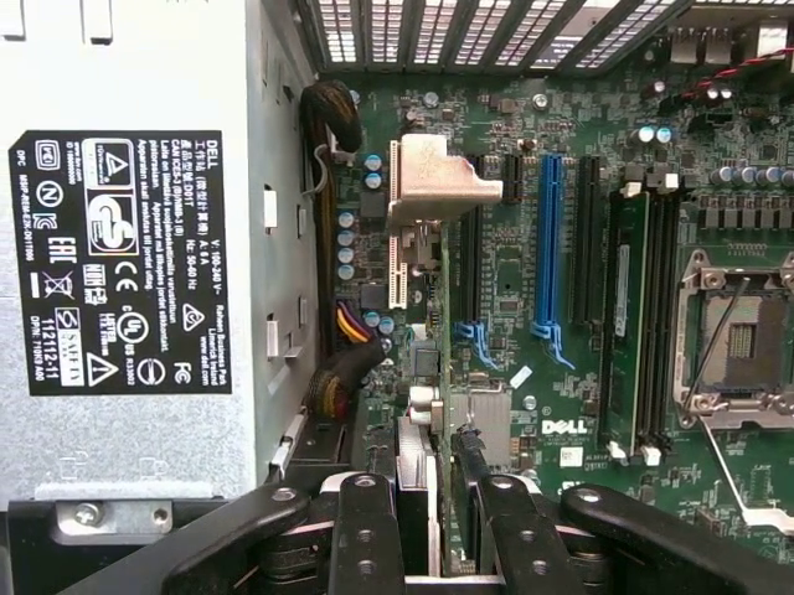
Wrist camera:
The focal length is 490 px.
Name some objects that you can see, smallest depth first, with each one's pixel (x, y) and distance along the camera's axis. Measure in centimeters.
1. black cable bundle: [324, 104], 18.9 cm
2. black cable bundle: [333, 387], 20.0 cm
3. green computer motherboard: [644, 200], 23.5 cm

